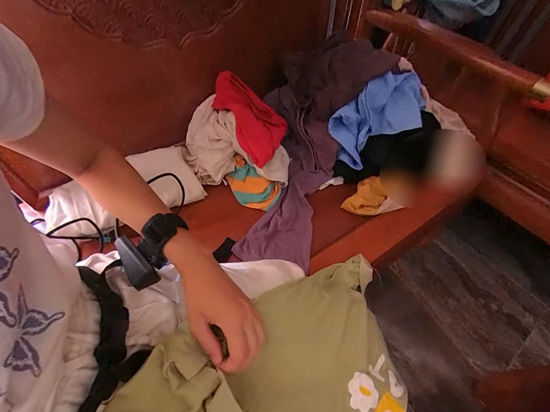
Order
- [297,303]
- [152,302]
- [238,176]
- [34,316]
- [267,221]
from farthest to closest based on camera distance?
[238,176], [267,221], [297,303], [152,302], [34,316]

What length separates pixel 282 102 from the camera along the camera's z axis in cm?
68.3

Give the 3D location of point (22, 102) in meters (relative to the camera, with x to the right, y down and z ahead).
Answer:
(-0.216, -0.088, 0.237)

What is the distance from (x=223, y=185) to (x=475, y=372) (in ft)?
2.962

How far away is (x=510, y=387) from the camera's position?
726 millimetres

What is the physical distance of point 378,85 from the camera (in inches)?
23.30

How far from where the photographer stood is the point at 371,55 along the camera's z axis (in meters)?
0.687

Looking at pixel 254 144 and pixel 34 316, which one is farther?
pixel 254 144

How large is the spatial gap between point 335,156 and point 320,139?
0.178 feet

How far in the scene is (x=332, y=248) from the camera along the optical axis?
0.580m

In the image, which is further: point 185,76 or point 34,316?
point 185,76

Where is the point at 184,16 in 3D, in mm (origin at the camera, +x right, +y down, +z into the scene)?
(-175, -368, 533)

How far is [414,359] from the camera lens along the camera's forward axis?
80.9cm

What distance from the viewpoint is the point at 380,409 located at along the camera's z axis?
1.089 ft

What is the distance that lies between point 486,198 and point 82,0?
1.098m

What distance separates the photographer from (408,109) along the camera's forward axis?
617mm

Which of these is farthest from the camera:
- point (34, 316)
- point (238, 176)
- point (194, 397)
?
point (238, 176)

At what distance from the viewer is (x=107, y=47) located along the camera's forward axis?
0.503m

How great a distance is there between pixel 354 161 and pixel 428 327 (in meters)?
0.642

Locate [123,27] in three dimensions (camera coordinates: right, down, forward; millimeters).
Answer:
(-275, -325, 502)

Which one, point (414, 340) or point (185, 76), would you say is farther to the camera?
point (414, 340)

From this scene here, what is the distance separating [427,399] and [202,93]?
3.425ft

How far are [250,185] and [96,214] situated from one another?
318 millimetres
